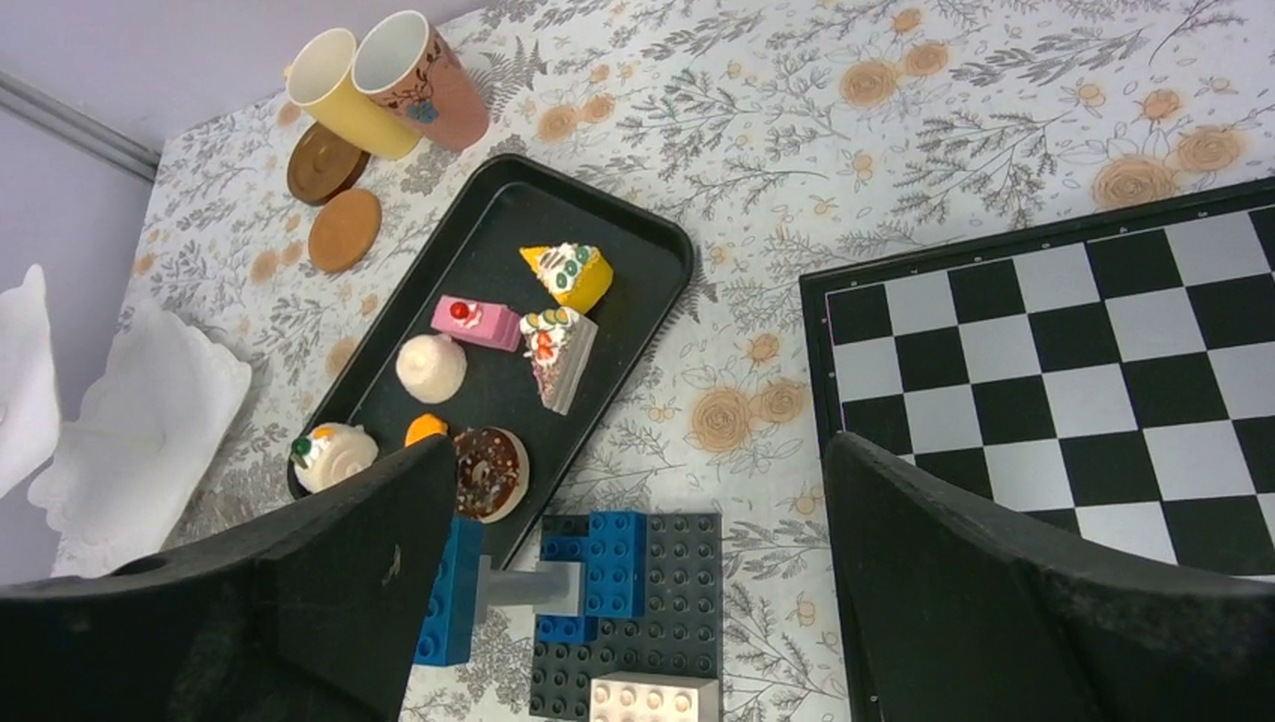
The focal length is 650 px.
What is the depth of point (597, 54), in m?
0.58
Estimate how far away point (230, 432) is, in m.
0.62
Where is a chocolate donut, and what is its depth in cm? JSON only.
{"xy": [493, 473], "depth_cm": 45.1}
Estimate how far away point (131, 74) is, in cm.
73.7
